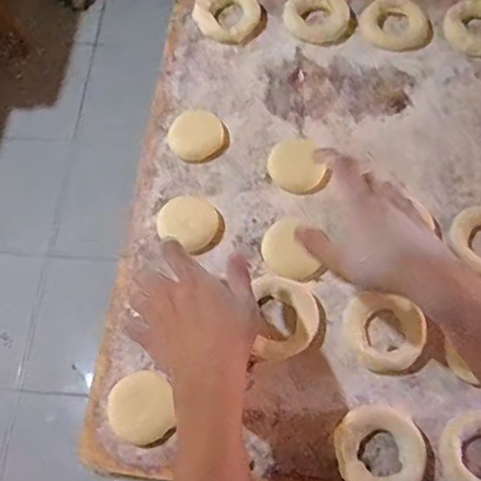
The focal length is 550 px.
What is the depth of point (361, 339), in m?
0.523
